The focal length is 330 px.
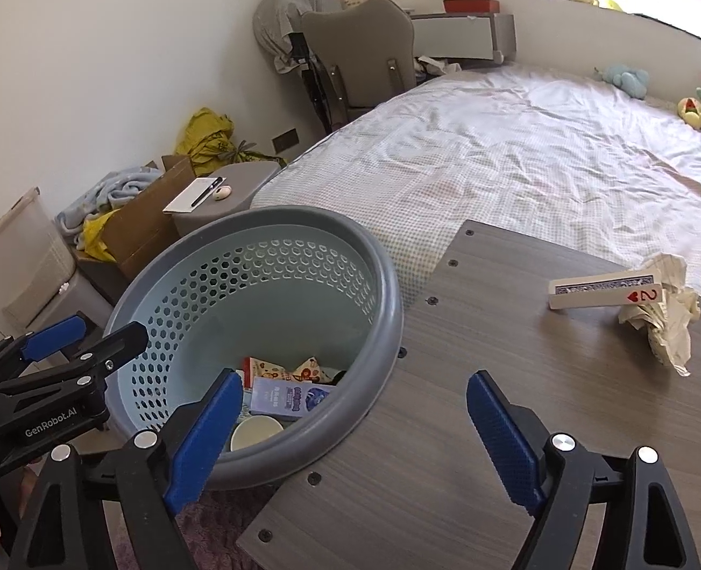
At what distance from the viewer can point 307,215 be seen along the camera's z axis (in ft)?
1.011

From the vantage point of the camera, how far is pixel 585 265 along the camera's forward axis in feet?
0.732

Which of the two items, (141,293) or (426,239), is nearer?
(141,293)

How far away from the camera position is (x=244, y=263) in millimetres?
360

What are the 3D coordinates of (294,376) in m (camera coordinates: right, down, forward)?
(-0.076, 0.122, 0.427)

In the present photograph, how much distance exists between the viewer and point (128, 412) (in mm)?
201

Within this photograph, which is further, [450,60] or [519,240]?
[450,60]

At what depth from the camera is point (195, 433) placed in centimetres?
7.8

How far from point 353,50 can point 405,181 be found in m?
0.903

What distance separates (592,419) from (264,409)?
32.3cm

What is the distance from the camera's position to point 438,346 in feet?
0.684

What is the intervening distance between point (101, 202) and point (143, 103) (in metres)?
0.495

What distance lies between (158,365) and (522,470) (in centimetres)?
33.9

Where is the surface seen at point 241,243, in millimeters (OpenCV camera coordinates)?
(-118, -45, 344)

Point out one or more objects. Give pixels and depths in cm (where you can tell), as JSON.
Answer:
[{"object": "round grey-blue perforated basket", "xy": [388, 302], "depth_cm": 21.5}, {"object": "card box", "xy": [603, 291], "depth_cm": 16.9}, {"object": "crumpled tissue", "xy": [665, 313]}, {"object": "wooden table", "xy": [544, 410]}]

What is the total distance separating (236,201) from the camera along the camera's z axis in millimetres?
768

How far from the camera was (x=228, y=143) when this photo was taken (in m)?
1.196

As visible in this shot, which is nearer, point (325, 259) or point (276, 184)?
point (325, 259)
